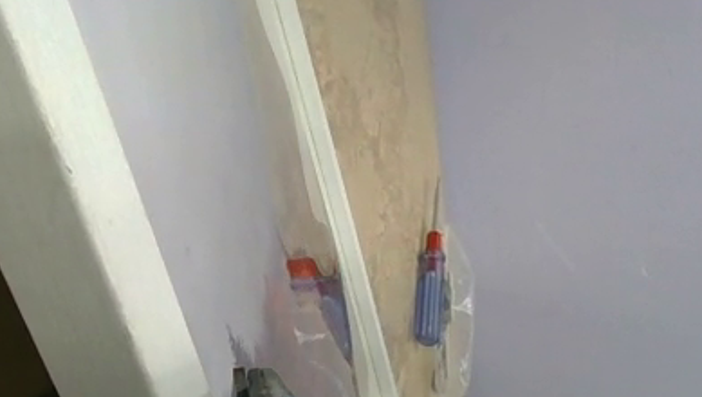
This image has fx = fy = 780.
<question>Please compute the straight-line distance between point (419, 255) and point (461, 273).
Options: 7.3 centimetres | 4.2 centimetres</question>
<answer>4.2 centimetres</answer>
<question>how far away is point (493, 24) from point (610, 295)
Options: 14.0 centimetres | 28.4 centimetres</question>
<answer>28.4 centimetres</answer>
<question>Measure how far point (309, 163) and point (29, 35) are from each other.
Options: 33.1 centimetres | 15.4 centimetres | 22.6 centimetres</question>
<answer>33.1 centimetres</answer>
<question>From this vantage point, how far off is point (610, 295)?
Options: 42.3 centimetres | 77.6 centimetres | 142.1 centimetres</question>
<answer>77.6 centimetres</answer>
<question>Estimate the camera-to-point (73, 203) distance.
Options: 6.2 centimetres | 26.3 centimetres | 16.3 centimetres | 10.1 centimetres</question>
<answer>10.1 centimetres</answer>
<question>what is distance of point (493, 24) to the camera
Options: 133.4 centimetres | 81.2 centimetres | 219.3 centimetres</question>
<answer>81.2 centimetres</answer>
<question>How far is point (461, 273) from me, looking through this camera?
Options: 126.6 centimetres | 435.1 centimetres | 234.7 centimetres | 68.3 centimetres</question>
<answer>68.3 centimetres</answer>
